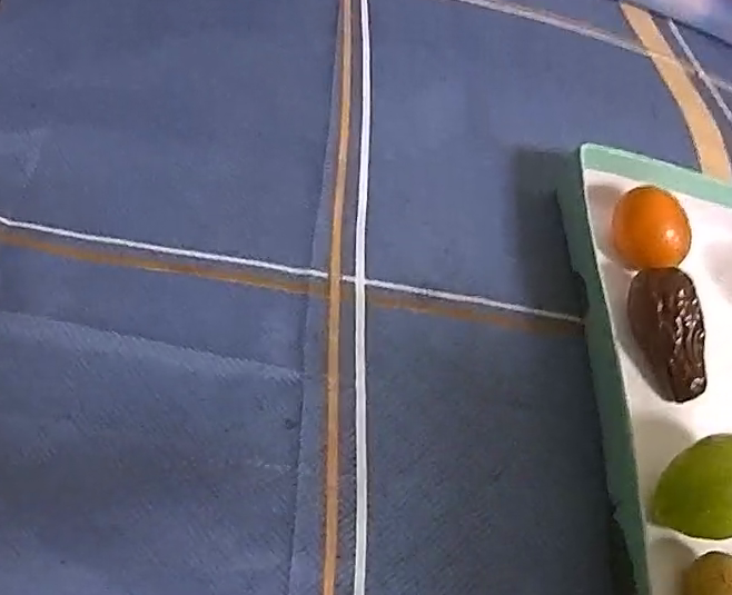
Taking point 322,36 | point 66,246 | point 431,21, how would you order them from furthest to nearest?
point 431,21, point 322,36, point 66,246

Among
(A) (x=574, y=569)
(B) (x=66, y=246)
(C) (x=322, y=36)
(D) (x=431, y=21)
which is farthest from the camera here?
(D) (x=431, y=21)

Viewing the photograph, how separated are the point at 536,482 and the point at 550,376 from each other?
4.3 cm

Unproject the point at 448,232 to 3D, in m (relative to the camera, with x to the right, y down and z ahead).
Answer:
(0.034, -0.027, 0.279)

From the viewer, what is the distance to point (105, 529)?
186 mm

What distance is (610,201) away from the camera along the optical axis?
1.017 feet

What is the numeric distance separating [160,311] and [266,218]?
0.06 metres

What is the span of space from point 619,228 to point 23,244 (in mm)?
242

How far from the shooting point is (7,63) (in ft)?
0.93

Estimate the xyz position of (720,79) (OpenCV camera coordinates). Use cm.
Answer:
(25.2, -16.1, 42.4)

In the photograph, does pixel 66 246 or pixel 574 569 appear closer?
pixel 574 569

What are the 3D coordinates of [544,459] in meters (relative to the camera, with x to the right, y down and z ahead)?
(0.065, 0.056, 0.234)

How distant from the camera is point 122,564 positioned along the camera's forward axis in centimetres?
18.1

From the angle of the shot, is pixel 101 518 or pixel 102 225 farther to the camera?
pixel 102 225

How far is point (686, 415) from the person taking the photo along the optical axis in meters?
0.26

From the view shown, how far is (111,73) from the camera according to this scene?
11.43 inches

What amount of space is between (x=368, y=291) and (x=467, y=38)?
0.613 ft

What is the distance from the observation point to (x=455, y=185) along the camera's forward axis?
29.6 centimetres

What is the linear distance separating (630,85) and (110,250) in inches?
12.06

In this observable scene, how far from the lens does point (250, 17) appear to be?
0.33 meters

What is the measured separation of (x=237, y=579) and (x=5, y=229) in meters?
0.16

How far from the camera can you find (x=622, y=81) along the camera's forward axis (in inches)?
14.76

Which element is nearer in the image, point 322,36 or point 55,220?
point 55,220
